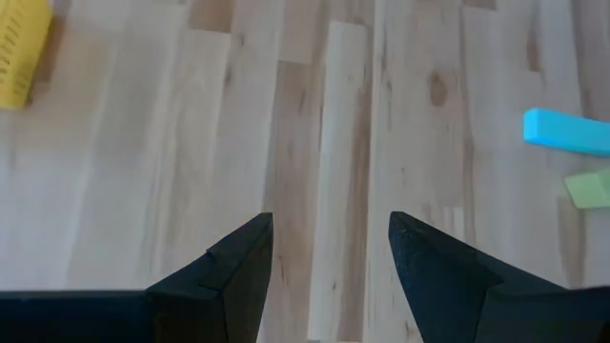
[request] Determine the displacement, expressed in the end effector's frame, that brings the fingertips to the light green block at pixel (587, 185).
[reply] 24.2 cm to the right, 4.8 cm down and 15.9 cm forward
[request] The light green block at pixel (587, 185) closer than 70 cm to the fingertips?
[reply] Yes
